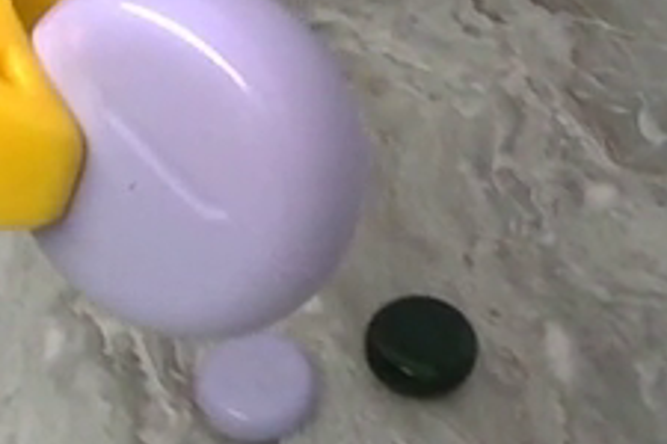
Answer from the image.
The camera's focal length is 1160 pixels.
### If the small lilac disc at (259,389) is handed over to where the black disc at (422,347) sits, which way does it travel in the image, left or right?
right

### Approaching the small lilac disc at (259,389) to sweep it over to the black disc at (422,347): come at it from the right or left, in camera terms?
left

